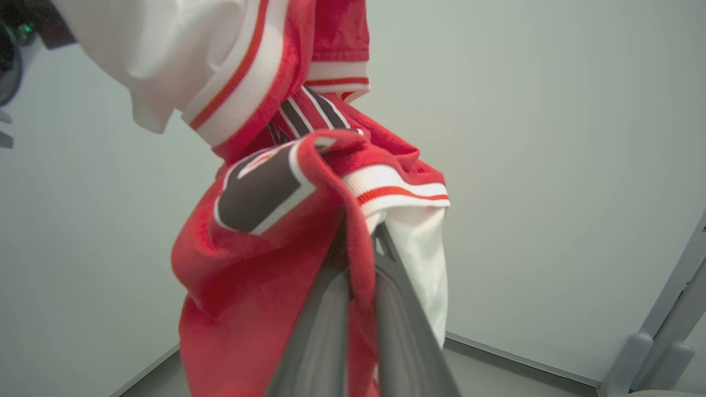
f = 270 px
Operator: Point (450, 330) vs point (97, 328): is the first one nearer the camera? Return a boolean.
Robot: False
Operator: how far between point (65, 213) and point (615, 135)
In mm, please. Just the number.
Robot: 902
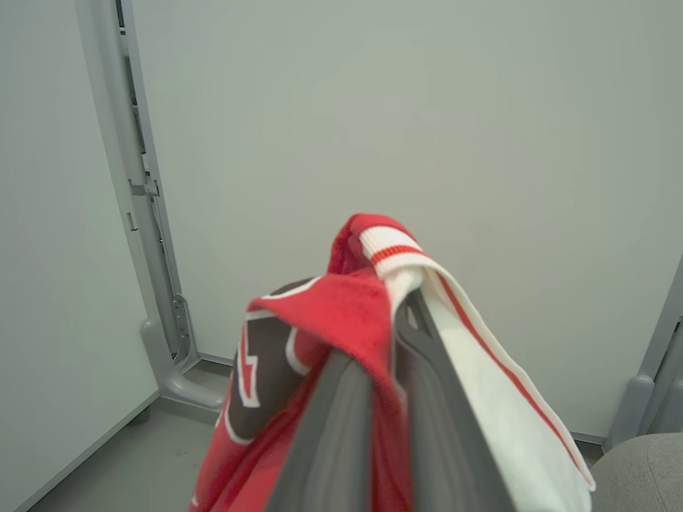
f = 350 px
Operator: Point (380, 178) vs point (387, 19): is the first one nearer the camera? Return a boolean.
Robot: False
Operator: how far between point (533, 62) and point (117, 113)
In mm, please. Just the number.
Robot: 668
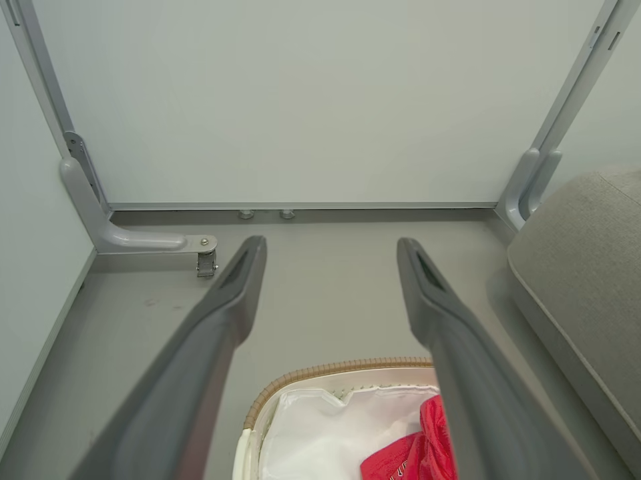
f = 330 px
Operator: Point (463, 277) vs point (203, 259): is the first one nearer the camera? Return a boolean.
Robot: False
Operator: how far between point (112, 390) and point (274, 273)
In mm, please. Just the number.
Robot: 333
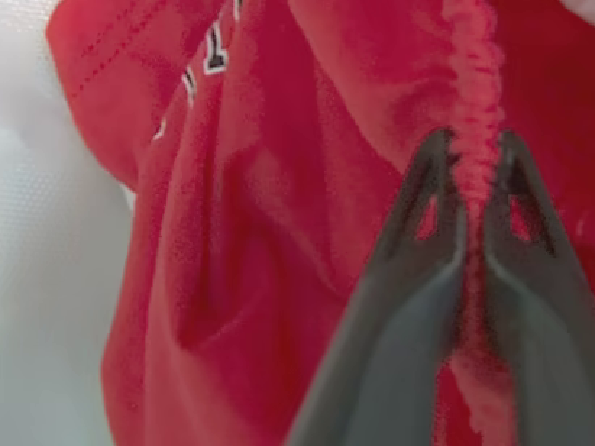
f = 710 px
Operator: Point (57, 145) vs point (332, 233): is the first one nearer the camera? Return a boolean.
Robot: False
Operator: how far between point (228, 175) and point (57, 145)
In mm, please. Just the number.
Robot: 64
